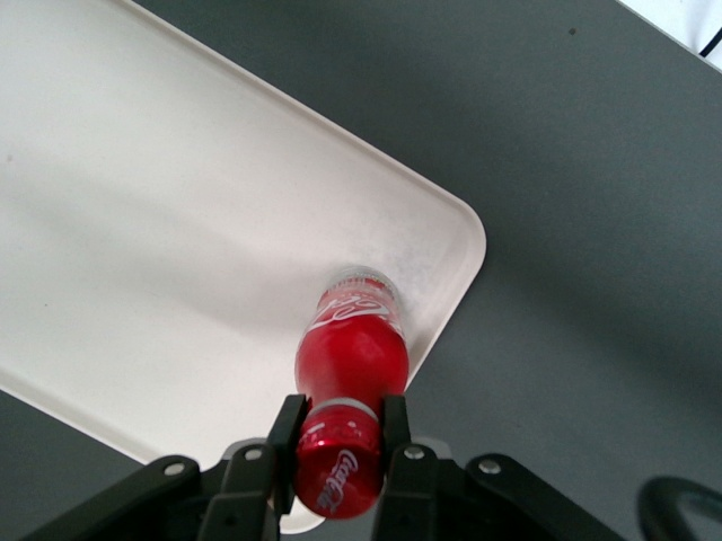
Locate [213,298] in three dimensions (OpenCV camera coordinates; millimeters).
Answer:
(-105, 19, 300)

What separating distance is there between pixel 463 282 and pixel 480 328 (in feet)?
0.121

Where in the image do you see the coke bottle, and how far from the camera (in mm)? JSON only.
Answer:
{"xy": [352, 351], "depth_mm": 165}

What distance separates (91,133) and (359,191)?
0.598ft

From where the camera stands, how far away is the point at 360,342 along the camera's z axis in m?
0.170

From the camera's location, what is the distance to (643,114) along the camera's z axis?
305 millimetres

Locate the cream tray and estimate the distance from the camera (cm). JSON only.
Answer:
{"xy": [169, 225], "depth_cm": 29.4}

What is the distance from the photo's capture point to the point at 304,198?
0.975 feet

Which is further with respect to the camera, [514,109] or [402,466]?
[514,109]

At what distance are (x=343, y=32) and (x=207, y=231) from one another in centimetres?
16.3

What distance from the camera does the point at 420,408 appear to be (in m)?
0.316

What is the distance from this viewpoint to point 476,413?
0.319m

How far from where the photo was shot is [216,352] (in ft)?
0.995

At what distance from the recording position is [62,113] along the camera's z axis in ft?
0.935

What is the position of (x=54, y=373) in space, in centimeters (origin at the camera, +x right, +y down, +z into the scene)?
(-21.7, 7.2, 30.0)

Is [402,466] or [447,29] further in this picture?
[447,29]

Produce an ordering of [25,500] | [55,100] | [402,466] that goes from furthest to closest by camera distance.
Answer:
1. [25,500]
2. [55,100]
3. [402,466]

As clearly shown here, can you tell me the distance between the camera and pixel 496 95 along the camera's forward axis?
0.299 metres

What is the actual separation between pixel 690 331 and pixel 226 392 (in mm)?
344
